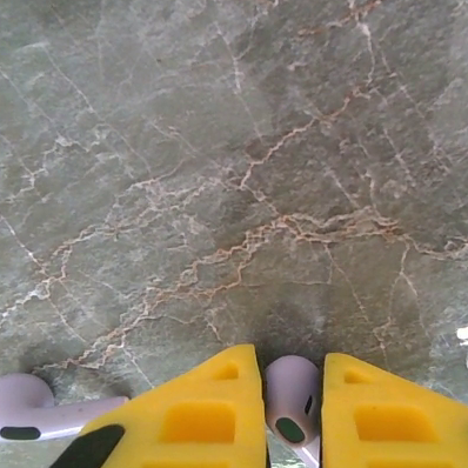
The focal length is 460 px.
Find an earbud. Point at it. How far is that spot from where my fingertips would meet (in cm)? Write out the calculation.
Where the fingertips would meet: pixel (299, 374), depth ≈ 9.3 cm
Earbud: pixel (291, 405), depth ≈ 8.5 cm
Ahead = object depth - fingertip depth = 8.5 - 9.3 = -0.8 cm
Right of the fingertips ≈ -0.2 cm
Down from the fingertips ≈ 0.3 cm
Distance = √(ahead² + right² + down²) = √((-0.8)² + (-0.2)² + 0.3²) = 0.9 cm
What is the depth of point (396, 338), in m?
0.091
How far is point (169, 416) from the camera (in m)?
0.068
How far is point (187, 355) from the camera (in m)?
0.098
